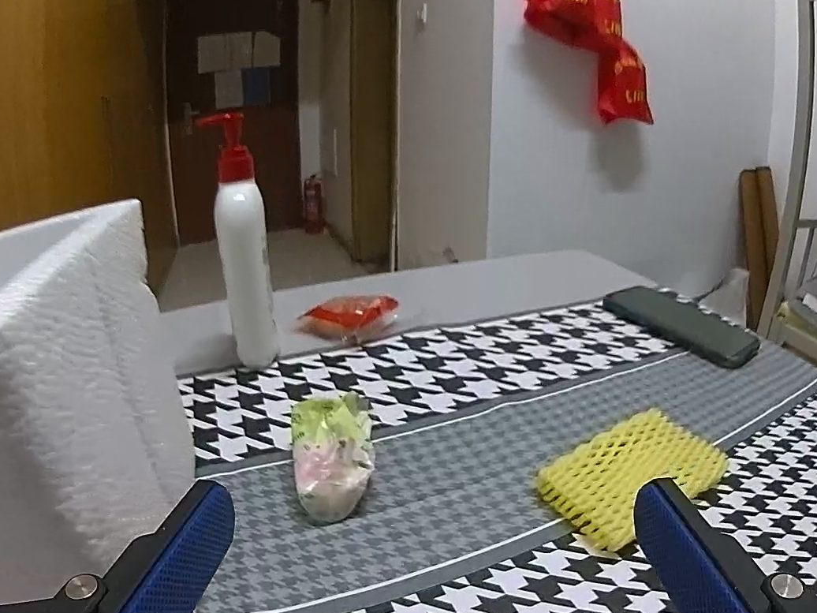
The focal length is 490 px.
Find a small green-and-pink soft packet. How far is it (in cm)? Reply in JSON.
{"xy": [332, 456], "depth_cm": 24.3}
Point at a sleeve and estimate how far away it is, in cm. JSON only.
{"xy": [630, 473], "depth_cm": 24.9}
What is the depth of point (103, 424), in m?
0.13
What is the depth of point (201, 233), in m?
3.50
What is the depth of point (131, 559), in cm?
7.2
